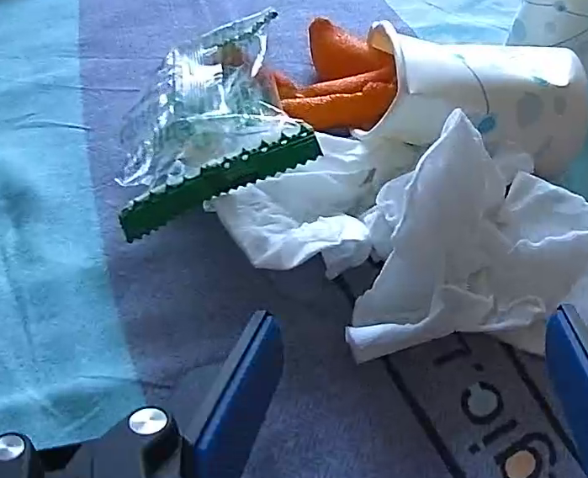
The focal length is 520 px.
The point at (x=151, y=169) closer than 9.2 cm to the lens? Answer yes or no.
No
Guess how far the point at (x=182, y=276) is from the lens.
~15.9 cm
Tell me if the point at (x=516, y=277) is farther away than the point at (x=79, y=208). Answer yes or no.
No
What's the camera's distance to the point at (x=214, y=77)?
~15.9 cm
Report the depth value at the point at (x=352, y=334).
~13.6 cm
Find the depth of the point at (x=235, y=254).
~16.5 cm
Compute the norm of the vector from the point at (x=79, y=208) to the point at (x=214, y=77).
~6.4 cm
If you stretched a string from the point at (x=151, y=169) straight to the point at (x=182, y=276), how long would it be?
~3.3 cm
